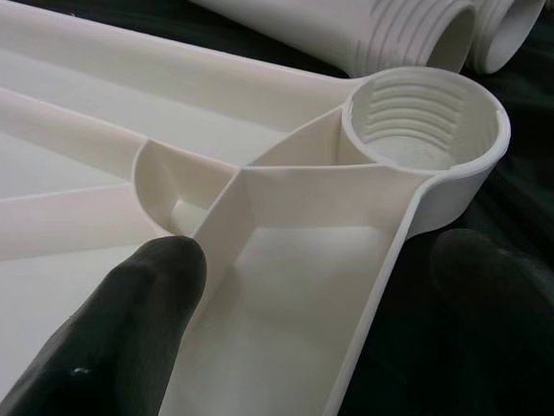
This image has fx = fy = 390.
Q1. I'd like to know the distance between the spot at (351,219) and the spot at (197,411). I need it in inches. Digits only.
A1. 3.0

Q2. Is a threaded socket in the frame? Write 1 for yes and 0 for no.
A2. 1

